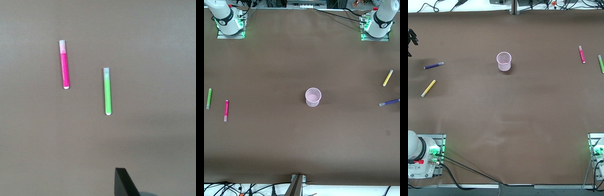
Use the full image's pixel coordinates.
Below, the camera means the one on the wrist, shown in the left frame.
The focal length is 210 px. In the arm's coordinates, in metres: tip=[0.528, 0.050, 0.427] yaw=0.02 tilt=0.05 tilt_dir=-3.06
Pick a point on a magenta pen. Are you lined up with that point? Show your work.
Magenta pen: at (64, 64)
Spot straight below the gripper: (72, 100)
Error right in the image ~ -0.019 m
Error up in the image ~ 0.101 m
Image right, in the arm's axes = (cos(yaw), sin(yaw)) = (cos(0.02), sin(0.02)) = (1.000, 0.020)
Image up, in the arm's axes = (-sin(yaw), cos(yaw)) = (-0.020, 1.000)
Move = error right * image right + error up * image up = -0.019 * (1.000, 0.020) + 0.101 * (-0.020, 1.000) = (-0.021, 0.101) m
Target = tip + move = (0.528, 0.050) + (-0.021, 0.101) = (0.507, 0.151) m
Length of the move = sqrt((-0.021)**2 + 0.101**2) = 0.103 m
Lined up (within 0.02 m)? 0.103 >= 0.02, so no
